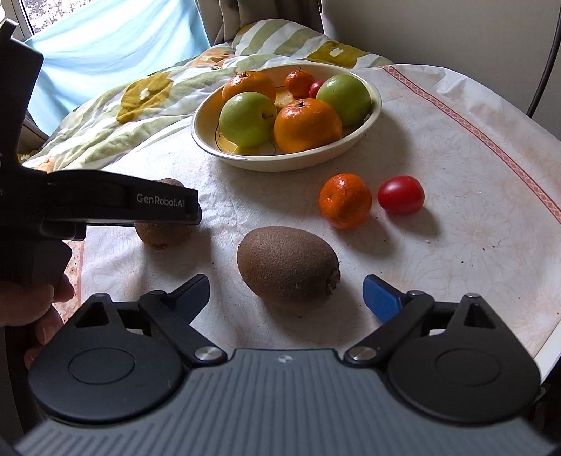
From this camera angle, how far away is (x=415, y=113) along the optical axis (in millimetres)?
260

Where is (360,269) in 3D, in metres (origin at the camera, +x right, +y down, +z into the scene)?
(0.052, 0.036, 0.167)

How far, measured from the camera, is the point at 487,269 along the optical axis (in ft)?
0.478

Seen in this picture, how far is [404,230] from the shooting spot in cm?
17.8

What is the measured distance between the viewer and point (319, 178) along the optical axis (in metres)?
0.221

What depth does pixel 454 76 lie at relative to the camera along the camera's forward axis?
0.262m

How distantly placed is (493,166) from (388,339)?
0.801ft

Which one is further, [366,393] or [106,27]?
[106,27]

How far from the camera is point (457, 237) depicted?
166 millimetres

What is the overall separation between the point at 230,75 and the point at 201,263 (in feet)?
2.360

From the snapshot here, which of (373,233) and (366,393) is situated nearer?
(366,393)

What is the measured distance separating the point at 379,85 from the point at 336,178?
219mm

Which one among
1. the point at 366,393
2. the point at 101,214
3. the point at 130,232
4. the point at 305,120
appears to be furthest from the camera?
the point at 130,232

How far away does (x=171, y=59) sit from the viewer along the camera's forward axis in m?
1.144

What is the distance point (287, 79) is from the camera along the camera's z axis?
28.4 cm

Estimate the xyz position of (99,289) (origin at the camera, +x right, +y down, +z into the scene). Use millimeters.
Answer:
(-167, 67, 186)

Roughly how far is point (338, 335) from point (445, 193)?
0.478 feet

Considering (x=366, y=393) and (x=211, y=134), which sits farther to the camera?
(x=211, y=134)

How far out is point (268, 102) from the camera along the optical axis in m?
0.222

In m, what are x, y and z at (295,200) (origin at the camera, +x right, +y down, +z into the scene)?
(0.009, -0.012, 0.211)

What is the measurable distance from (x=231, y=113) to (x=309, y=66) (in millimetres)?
150

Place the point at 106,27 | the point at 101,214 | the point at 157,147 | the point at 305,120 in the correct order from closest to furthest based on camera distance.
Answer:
1. the point at 101,214
2. the point at 305,120
3. the point at 157,147
4. the point at 106,27

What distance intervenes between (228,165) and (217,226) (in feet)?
0.235
